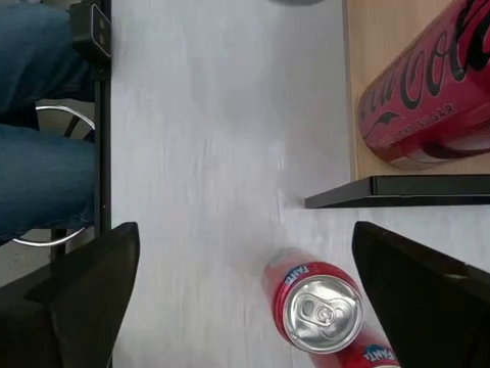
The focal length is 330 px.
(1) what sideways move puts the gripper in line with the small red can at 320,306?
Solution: 59 millimetres right
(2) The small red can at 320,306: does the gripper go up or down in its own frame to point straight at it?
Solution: down
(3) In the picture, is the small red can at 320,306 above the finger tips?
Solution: no
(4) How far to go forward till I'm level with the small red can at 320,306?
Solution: 86 millimetres
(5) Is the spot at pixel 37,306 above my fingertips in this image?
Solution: no
